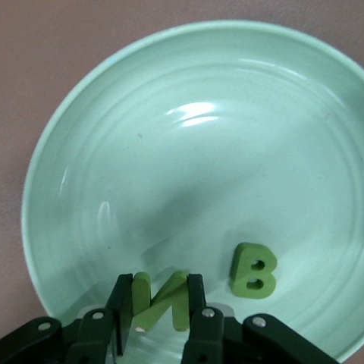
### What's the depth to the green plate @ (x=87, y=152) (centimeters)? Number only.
15.3

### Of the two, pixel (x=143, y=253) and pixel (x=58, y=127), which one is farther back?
pixel (x=143, y=253)

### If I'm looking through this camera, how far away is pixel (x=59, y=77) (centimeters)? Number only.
15.2

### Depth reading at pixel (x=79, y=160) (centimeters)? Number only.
15.3

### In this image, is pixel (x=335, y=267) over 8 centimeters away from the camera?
Yes.

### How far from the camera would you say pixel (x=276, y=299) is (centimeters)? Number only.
17.6

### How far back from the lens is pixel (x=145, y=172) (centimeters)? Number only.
16.0

